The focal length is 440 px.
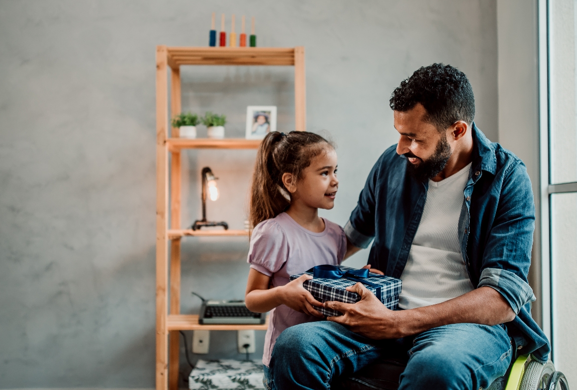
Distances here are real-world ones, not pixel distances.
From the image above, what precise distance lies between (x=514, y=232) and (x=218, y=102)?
5.24ft

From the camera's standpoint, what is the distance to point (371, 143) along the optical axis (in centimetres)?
229

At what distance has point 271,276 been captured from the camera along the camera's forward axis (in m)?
1.35

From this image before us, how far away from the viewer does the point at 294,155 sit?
141 cm

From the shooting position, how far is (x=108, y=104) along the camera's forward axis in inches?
90.2

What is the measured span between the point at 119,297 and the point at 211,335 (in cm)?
52

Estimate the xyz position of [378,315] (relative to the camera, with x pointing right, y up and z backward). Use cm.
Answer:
(23, -31, -111)

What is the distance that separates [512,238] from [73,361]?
2186 millimetres

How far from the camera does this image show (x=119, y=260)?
7.48ft

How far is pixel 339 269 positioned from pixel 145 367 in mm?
1526

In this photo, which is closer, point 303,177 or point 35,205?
point 303,177

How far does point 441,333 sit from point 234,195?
142 cm

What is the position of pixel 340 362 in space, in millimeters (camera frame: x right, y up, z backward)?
(134, -432, -1121)

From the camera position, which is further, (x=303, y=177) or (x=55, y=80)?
(x=55, y=80)

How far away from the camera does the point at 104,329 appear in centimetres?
228

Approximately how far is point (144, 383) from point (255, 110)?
153 centimetres

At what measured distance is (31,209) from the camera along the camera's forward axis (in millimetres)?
2283

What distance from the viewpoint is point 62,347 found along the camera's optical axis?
228cm

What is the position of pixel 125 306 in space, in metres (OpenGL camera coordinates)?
(-0.86, -0.59, -2.28)

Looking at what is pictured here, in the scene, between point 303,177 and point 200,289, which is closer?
point 303,177

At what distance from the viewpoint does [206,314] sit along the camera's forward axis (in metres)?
2.03
